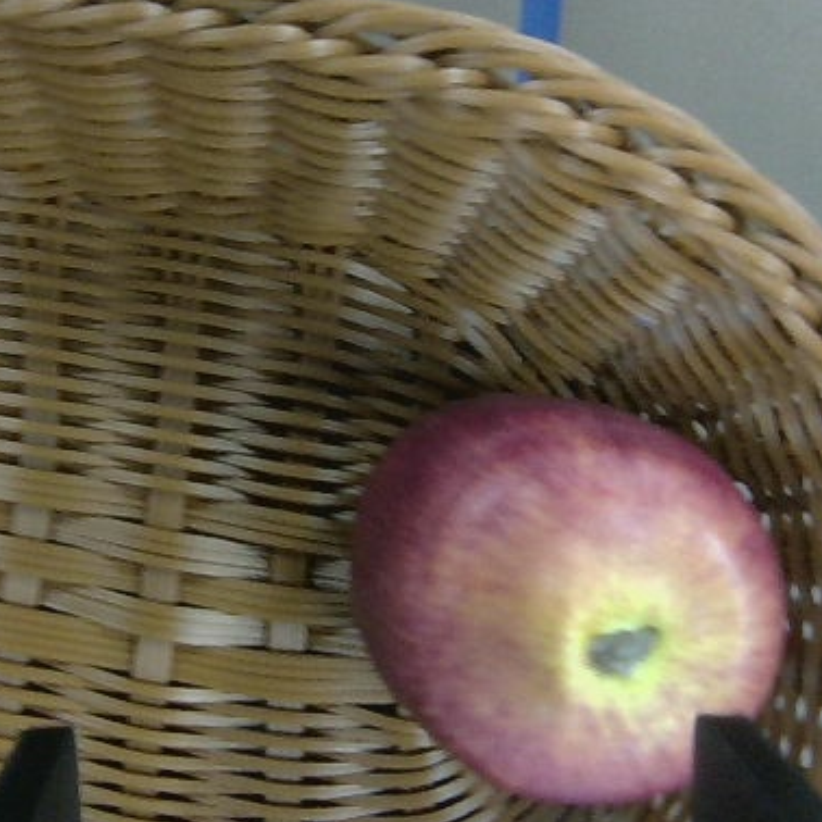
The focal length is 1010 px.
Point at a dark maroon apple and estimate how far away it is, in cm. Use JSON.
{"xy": [573, 592], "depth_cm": 16.4}
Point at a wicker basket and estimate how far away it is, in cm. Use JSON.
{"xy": [42, 270], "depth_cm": 23.0}
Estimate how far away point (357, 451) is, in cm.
23.0
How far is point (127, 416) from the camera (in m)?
0.233
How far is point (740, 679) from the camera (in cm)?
17.0
